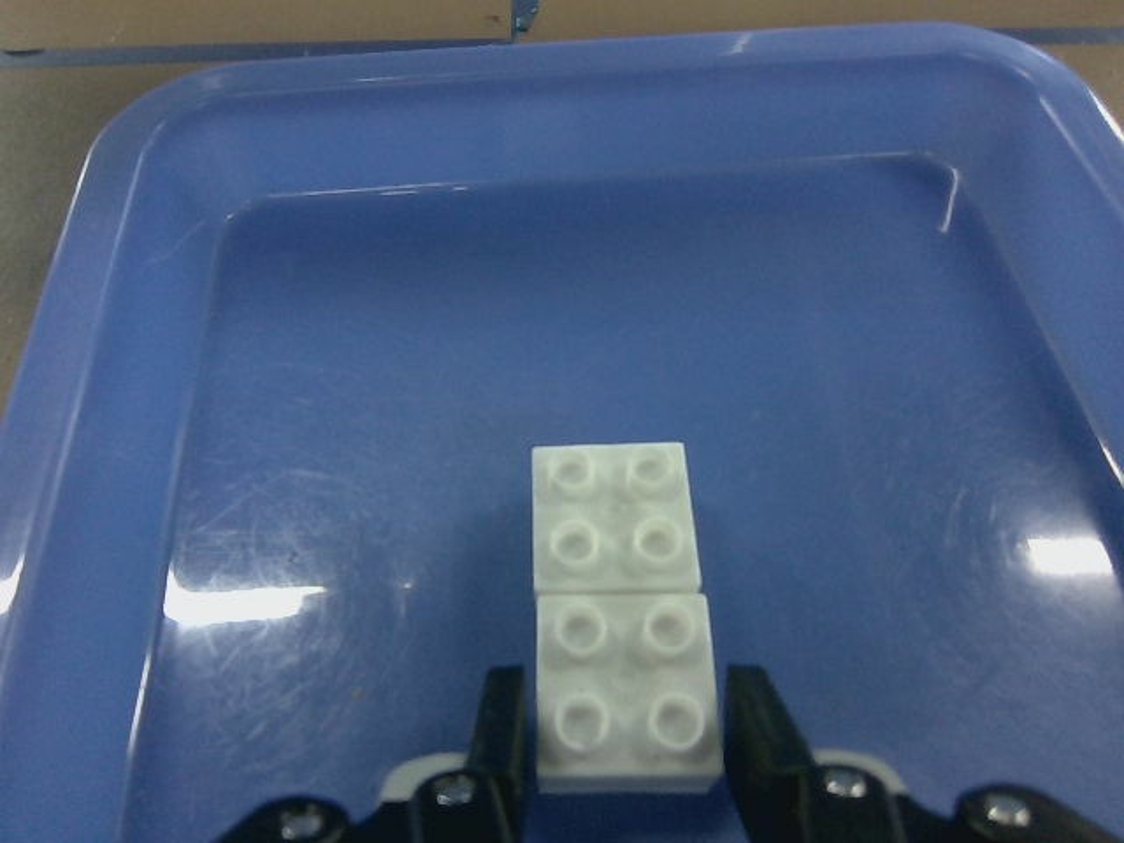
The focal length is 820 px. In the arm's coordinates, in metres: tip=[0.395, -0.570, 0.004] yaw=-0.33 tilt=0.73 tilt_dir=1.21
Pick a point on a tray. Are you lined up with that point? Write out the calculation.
Tray: pixel (817, 255)
Going straight down, the gripper lands at: (625, 715)
Gap right in the image ≈ 0.060 m
Gap up in the image ≈ 0.124 m
Image right, in the arm's axes = (cos(yaw), sin(yaw)) = (cos(-0.33), sin(-0.33)) = (0.946, -0.324)
Image up, in the arm's axes = (-sin(yaw), cos(yaw)) = (0.324, 0.946)
Move = gap right × image right + gap up × image up = 0.060 × (0.946, -0.324) + 0.124 × (0.324, 0.946) = (0.097, 0.098) m
New position = tip + move = (0.395, -0.570) + (0.097, 0.098) = (0.492, -0.472) m
Distance to move = √(0.097² + 0.098²) = 0.138 m
Lined up (within 0.02 m)? 0.138 ≥ 0.02, so no
